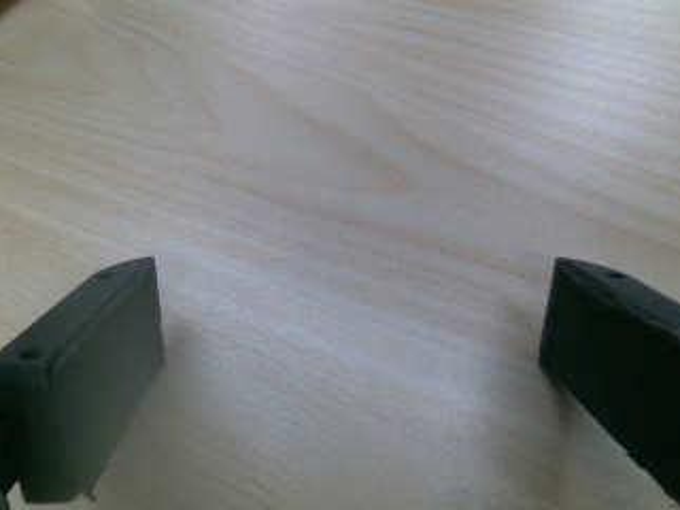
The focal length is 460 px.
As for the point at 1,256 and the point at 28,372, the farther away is the point at 1,256.
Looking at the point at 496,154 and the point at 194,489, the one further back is the point at 496,154.
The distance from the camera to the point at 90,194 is 5.0 inches.
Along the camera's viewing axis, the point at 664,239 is 5.0 inches out.
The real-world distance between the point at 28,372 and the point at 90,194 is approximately 3.4 inches.
